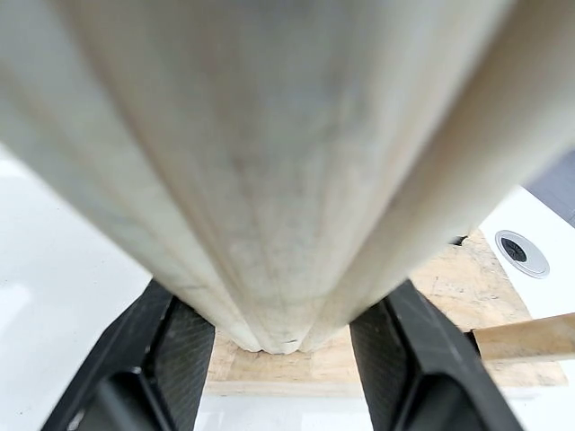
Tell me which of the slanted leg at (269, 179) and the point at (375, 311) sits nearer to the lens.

slanted leg at (269, 179)

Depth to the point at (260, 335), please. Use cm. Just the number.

8.2

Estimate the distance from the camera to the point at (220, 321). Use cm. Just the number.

7.4

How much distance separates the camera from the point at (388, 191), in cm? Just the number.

4.4

